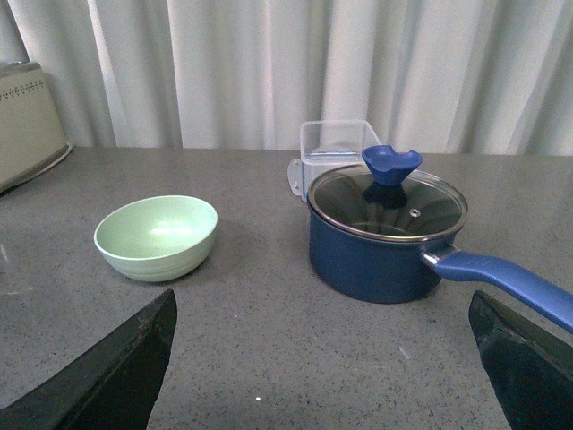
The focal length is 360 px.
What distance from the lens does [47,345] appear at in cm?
31.8

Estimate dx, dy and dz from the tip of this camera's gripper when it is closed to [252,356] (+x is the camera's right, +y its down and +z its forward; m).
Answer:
(-0.037, 0.097, 0.209)

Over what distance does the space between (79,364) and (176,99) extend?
2.417 feet

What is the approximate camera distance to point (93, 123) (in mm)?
756

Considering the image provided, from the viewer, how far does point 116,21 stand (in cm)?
62.6

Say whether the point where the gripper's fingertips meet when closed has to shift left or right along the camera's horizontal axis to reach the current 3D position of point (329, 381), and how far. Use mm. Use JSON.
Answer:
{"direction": "right", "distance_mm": 27}

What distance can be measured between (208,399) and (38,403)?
0.240 m

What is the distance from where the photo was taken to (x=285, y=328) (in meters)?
0.336

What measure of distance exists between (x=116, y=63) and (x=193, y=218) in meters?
0.408

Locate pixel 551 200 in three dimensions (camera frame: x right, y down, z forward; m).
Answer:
(0.427, -0.031, 0.568)

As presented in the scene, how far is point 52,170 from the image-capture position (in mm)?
667

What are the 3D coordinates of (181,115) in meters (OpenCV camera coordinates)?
(-0.217, -0.215, 0.731)

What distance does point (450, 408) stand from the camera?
0.268 metres

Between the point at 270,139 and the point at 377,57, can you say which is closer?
the point at 377,57

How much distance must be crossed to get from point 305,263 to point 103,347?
353mm

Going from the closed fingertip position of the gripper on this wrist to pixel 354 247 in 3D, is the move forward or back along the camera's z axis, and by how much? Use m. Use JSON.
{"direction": "forward", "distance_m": 0.226}

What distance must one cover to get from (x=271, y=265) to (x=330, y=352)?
13.5cm

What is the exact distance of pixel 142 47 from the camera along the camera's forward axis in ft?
2.174

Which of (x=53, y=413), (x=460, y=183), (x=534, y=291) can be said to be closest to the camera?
(x=53, y=413)

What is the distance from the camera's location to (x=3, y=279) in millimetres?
396

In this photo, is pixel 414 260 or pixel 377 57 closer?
pixel 414 260

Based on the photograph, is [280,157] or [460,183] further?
[280,157]

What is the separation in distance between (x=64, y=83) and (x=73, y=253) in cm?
43.5

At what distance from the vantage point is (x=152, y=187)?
1.974 feet

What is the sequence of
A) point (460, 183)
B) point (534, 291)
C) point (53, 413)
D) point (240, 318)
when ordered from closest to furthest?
point (53, 413), point (534, 291), point (240, 318), point (460, 183)

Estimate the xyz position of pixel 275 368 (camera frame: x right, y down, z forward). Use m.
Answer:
(-0.010, 0.126, 0.299)

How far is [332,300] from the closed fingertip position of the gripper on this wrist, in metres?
0.277
